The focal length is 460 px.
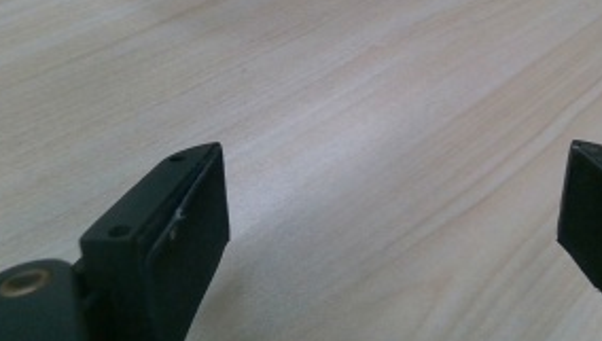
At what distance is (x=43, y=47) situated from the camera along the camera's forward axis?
14.9 cm

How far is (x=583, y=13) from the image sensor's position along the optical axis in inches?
7.25

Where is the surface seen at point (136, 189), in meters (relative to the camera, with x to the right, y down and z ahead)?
(-0.027, 0.003, 0.081)

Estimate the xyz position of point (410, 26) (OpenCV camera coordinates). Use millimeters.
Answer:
(42, -55, 170)

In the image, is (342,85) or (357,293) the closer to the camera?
(357,293)

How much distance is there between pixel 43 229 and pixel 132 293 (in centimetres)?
7.5

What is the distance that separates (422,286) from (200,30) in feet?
0.36

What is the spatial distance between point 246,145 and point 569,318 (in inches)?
4.37

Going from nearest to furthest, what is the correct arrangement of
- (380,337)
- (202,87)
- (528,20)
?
(380,337) < (202,87) < (528,20)

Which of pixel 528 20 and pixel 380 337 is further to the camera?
pixel 528 20

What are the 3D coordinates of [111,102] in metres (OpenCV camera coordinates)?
(-0.057, -0.021, 0.145)

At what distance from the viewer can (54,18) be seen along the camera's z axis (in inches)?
6.06

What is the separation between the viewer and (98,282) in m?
0.07

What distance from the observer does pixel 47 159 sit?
0.14m

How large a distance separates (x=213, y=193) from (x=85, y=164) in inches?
2.50

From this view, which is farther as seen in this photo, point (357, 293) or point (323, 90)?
point (323, 90)

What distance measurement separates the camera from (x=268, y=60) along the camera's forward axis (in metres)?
0.16

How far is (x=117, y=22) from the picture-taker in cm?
15.6

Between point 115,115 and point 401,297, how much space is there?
10.0cm

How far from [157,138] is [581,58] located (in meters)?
0.16

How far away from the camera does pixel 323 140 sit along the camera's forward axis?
5.82 inches

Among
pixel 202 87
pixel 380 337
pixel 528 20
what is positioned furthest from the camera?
pixel 528 20

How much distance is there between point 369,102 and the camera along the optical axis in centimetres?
15.5
